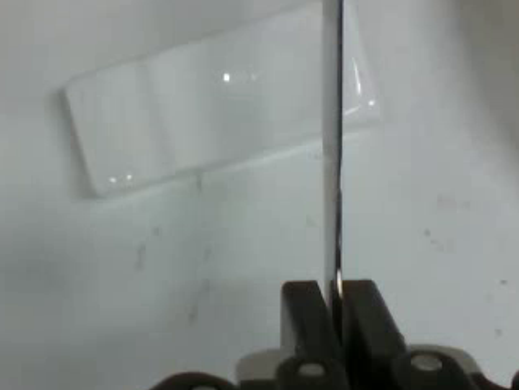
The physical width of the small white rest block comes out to 32 mm.
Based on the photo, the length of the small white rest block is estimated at 64 mm.
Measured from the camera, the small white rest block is 247 mm away.
